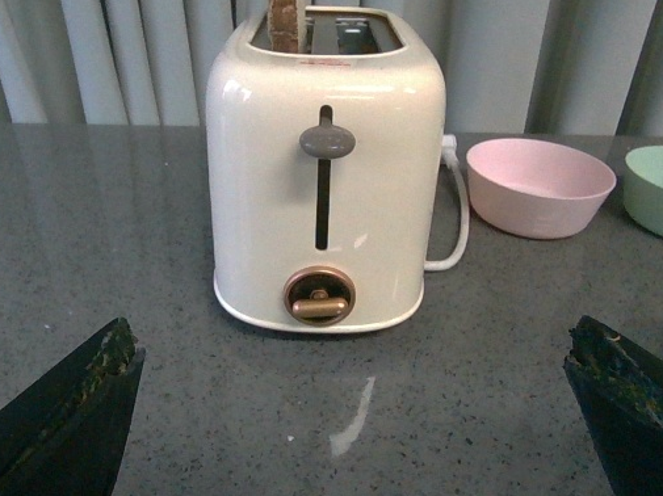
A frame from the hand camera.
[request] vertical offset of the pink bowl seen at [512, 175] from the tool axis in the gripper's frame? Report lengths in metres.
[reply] down 0.143
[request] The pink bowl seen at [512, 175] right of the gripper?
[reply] yes
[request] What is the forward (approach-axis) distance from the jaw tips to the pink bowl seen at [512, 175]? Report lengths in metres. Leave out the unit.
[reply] 0.365
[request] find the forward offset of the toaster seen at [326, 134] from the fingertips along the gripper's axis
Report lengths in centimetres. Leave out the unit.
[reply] 13.5
